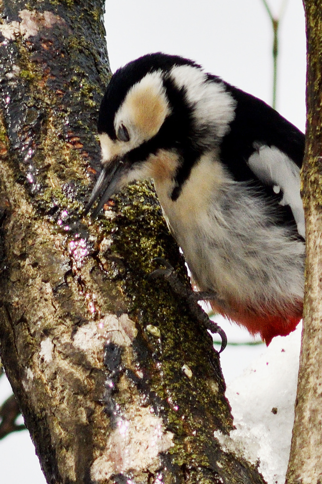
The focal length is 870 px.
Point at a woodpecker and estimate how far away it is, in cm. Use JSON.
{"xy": [213, 183], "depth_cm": 31.2}
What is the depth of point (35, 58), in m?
0.316
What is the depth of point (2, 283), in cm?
27.5
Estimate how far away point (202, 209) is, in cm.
31.0
